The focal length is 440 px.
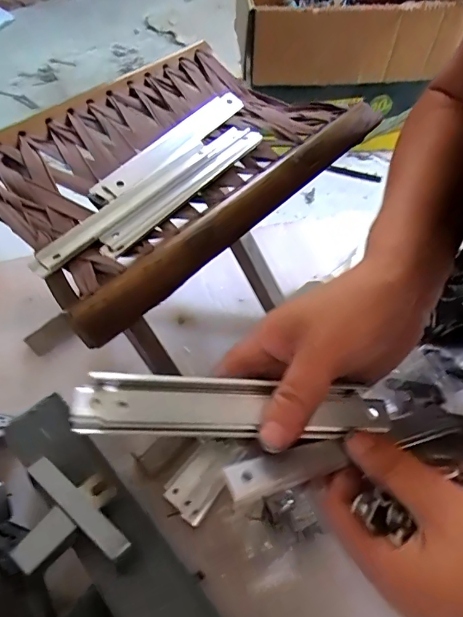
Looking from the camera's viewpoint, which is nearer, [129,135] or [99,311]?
[99,311]

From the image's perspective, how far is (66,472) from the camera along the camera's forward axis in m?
0.343

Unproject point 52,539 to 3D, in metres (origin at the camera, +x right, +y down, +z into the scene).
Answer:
(-0.124, 0.159, 0.302)

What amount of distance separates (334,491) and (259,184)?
0.214 metres

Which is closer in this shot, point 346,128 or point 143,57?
point 346,128

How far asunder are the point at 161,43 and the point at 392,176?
0.955m

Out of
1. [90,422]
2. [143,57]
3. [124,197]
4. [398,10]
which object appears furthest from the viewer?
[143,57]

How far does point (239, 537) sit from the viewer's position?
413 mm

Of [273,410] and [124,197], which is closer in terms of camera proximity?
[273,410]

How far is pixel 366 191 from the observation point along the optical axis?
0.765 m

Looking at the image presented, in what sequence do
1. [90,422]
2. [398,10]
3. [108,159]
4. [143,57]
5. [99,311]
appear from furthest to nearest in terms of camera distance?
[143,57] > [398,10] > [108,159] > [99,311] > [90,422]

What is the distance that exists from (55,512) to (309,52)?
0.663 metres

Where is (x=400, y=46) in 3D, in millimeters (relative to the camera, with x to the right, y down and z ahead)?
(248, -386, 649)

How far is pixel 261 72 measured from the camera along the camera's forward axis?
658 mm

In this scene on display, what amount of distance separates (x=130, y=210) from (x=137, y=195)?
0.018 metres

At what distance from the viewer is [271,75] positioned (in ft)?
2.173

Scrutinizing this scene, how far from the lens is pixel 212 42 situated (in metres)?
1.184

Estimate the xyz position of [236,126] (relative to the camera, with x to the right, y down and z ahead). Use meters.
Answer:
(0.004, -0.160, 0.383)

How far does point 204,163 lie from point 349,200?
0.479 meters

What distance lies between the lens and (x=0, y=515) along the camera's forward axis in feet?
1.146

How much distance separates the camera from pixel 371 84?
0.700 m

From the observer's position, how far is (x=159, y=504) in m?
0.433

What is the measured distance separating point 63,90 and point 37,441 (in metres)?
0.854
